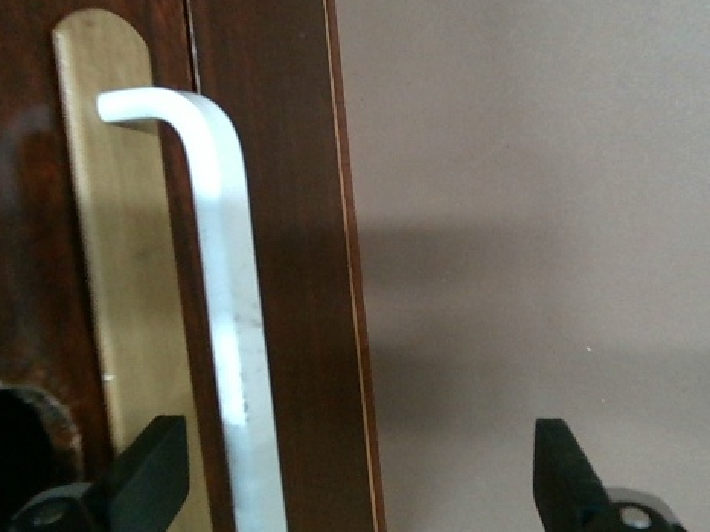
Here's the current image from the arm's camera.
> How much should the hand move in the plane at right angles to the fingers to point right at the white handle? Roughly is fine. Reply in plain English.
Getting the TCP in line with the white handle takes 3 centimetres to the left and 9 centimetres up.
